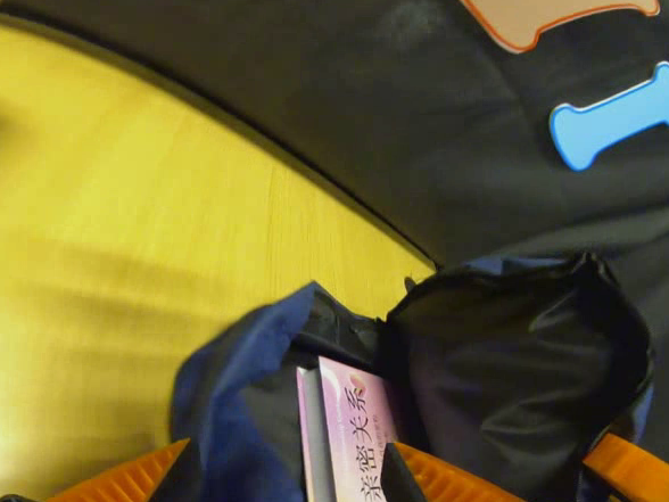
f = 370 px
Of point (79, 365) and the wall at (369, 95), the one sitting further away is the wall at (369, 95).
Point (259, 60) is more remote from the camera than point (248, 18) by 53 mm.
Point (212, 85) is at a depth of 375 mm.
